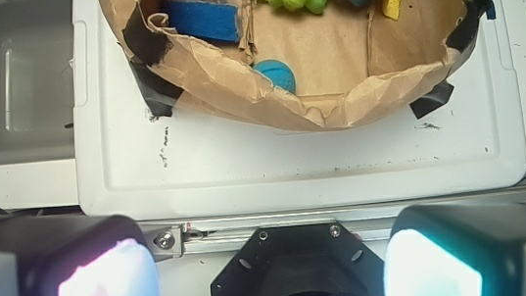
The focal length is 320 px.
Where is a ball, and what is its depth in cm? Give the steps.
Location: (274, 65)
Edges: (262, 61), (295, 86)
Size in pixels = sqrt((295 - 262)**2 + (86 - 61)**2) = 41 px
Actual size ~ 3.4 cm
Distance from the camera = focal length * actual size / size in pixels = 320 * 3.4 / 41 = 26.5 cm
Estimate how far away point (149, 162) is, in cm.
29.2
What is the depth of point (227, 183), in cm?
28.6
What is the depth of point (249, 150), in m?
0.286
